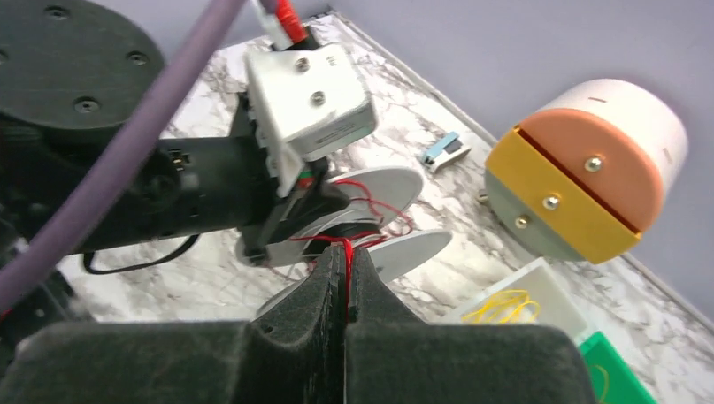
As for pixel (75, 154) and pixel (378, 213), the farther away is pixel (378, 213).
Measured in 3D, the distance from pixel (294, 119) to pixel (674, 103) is 65.3 centimetres.
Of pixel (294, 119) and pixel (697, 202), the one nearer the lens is pixel (294, 119).
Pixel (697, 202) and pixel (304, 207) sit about 67.8 centimetres from each other.
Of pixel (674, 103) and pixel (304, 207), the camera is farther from pixel (674, 103).
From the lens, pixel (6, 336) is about 40.6 centimetres away.
